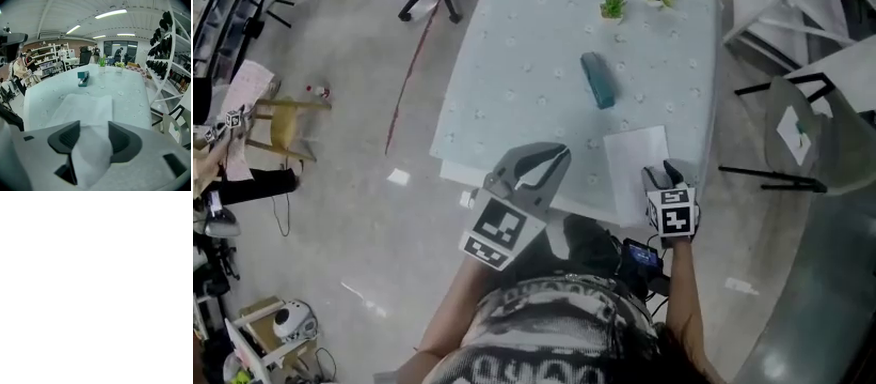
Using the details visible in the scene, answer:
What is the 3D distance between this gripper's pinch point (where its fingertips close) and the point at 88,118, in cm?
2.2

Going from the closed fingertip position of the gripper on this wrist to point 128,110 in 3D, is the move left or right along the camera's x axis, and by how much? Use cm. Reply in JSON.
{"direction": "right", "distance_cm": 10.2}

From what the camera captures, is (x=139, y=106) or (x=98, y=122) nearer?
(x=98, y=122)

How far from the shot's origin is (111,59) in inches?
119.09

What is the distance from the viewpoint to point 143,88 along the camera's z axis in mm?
235

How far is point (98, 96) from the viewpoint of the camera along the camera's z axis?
0.188 metres

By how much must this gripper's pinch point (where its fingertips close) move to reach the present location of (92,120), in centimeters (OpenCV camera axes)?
(0.4, 0.8, 1.6)

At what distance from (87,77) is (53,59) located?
4270 millimetres

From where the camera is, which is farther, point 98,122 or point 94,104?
point 94,104

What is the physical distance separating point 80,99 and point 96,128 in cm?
10.3

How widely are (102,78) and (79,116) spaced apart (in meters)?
0.247

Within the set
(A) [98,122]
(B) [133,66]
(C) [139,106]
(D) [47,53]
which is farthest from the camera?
(D) [47,53]

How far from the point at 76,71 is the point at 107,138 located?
48.3cm

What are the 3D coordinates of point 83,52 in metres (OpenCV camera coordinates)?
(-0.307, -1.141, 1.255)

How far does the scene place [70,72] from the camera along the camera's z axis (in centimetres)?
44.1

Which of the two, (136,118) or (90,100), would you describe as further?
(90,100)

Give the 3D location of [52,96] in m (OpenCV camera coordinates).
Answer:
(-0.168, 0.006, 0.186)

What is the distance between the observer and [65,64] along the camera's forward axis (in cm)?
216.1

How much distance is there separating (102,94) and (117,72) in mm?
318

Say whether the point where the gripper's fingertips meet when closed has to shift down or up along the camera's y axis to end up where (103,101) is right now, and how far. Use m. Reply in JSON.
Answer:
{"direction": "up", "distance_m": 0.031}

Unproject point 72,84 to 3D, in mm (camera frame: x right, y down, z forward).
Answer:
(-114, -56, 262)

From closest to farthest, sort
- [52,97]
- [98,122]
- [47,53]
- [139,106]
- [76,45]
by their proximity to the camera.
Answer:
[98,122], [139,106], [52,97], [47,53], [76,45]

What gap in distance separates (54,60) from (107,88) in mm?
4448

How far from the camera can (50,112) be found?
0.439ft

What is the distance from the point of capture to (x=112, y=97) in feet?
0.611

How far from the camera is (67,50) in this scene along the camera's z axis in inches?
124.71

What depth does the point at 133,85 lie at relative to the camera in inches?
10.01
